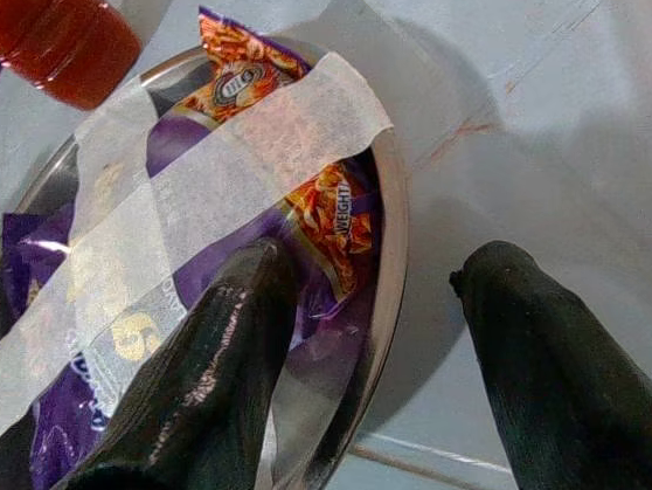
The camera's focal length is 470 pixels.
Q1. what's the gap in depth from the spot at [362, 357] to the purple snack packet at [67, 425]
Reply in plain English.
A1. The purple snack packet at [67, 425] is farther from the camera than the spot at [362, 357] by 3.3 cm.

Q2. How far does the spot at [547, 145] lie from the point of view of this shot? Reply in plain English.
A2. In this image, the depth of the spot at [547, 145] is roughly 11.3 cm.

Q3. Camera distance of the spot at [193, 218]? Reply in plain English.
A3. From the viewpoint of this photo, the spot at [193, 218] is 11.4 cm away.

